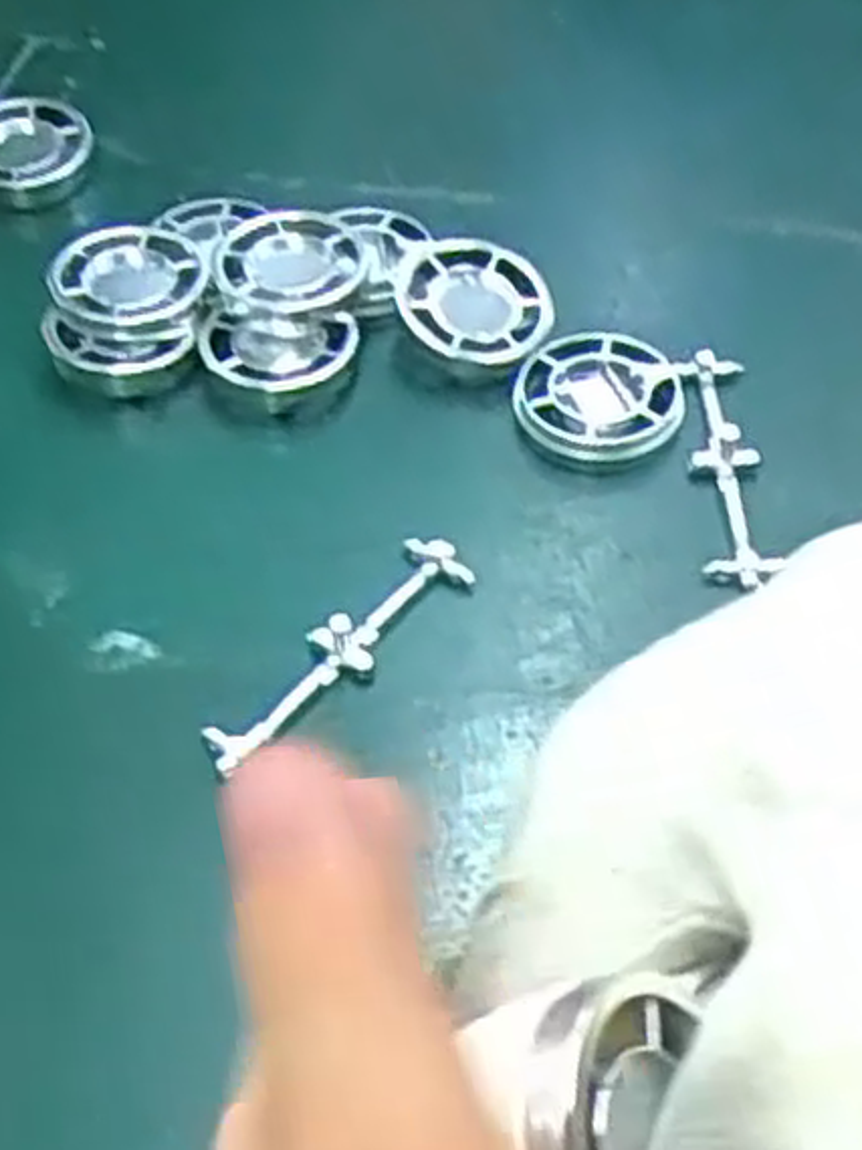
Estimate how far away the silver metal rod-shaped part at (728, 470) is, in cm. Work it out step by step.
Edges: (713, 351), (745, 591)
Actual size ≈ 5.5 cm
Size in the image = √((745 - 713)² + (591 - 351)²) = 242 px
Focal length ≈ 1490 px
Depth = focal length × actual size / size in the image = 1490 × 5.5 / 242 = 33.9 cm
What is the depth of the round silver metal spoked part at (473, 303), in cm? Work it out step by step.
Edges: (394, 303), (554, 304)
Actual size ≈ 4.0 cm
Size in the image = √((554 - 394)² + (304 - 303)²) = 160 px
Depth = focal length × actual size / size in the image = 1490 × 4.0 / 160 = 37.2 cm
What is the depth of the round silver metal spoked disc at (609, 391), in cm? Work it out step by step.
Edges: (510, 399), (686, 399)
Actual size ≈ 4.2 cm
Size in the image = 686 - 510 = 176 px
Depth = focal length × actual size / size in the image = 1490 × 4.2 / 176 = 35.6 cm
